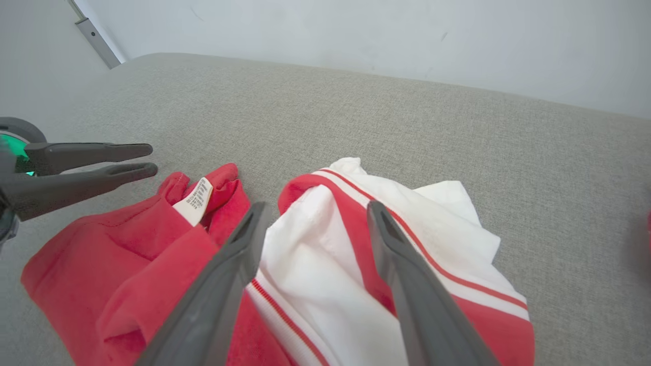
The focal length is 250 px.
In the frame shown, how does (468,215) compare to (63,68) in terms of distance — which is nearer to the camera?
(468,215)

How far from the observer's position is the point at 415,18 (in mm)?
381

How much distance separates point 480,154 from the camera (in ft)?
0.673

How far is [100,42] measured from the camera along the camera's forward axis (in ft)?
2.471

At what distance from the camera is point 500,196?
0.584 feet

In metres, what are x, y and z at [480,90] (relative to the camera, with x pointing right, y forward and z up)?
(0.176, 0.275, 0.102)

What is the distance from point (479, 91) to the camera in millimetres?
274

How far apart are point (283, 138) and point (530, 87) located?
0.395 metres

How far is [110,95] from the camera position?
1.277ft

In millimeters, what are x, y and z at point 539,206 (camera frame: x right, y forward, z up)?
(152, 170, -17)

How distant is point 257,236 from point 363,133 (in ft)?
0.563

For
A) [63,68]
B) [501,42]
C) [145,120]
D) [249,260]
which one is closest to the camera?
[249,260]

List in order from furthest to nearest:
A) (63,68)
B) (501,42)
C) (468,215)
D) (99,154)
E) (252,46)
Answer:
1. (63,68)
2. (252,46)
3. (501,42)
4. (99,154)
5. (468,215)

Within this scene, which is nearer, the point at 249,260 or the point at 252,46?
the point at 249,260

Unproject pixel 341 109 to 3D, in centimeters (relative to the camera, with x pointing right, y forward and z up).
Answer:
(1.9, 26.7, 7.8)

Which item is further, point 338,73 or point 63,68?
point 63,68

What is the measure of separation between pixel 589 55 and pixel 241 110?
459mm

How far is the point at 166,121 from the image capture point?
29.9 centimetres

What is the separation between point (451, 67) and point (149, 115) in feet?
1.505

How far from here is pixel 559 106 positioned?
0.246 metres

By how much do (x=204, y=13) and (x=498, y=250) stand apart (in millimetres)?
702

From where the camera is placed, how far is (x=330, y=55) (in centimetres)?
49.4

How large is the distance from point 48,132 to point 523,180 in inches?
24.09
